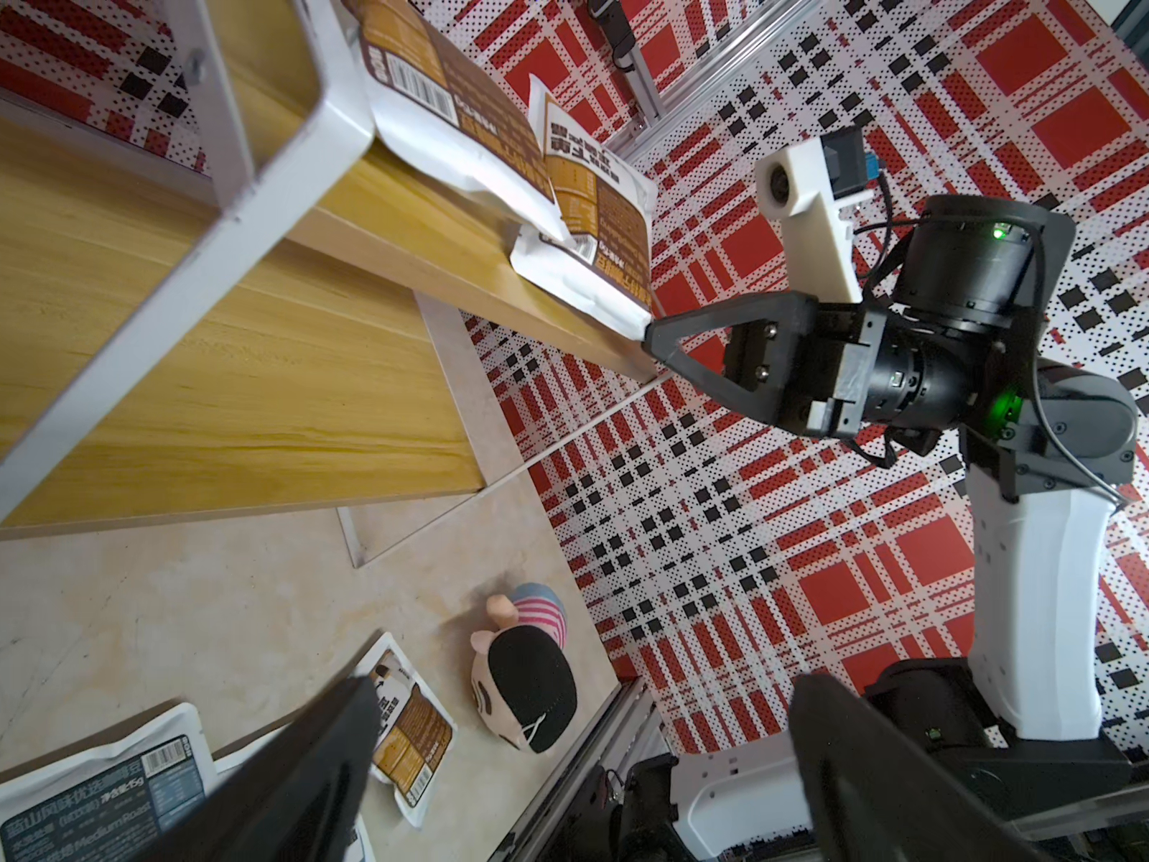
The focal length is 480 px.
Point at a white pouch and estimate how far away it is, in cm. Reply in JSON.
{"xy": [597, 274], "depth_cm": 22.4}
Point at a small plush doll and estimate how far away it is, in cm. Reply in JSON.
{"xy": [520, 672], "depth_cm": 47.2}
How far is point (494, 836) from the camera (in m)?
0.451
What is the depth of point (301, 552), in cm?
42.7
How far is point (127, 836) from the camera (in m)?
0.257
